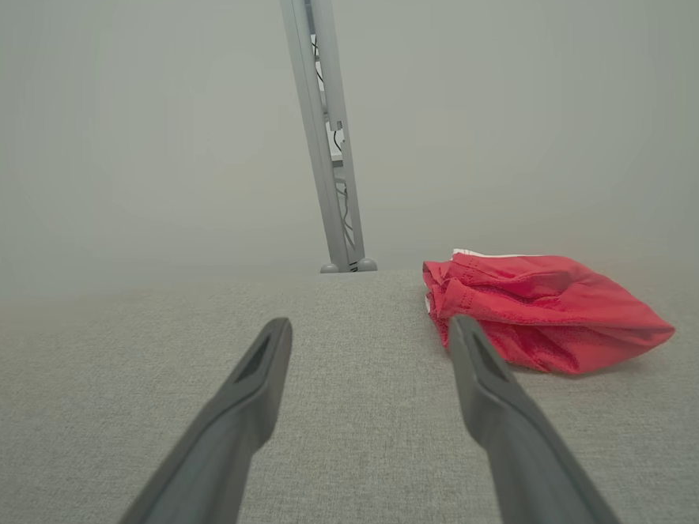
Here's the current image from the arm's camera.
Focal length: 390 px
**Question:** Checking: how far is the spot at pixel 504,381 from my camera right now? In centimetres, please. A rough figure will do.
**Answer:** roughly 8 centimetres

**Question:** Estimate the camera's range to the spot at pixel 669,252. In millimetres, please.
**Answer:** roughly 697 millimetres

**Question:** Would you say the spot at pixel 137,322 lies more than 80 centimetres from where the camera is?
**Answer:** no

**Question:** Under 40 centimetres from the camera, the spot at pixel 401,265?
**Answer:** no

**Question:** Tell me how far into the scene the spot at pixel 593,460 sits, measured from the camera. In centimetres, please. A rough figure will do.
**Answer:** roughly 19 centimetres

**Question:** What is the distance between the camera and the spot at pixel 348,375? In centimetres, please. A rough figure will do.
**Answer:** roughly 28 centimetres

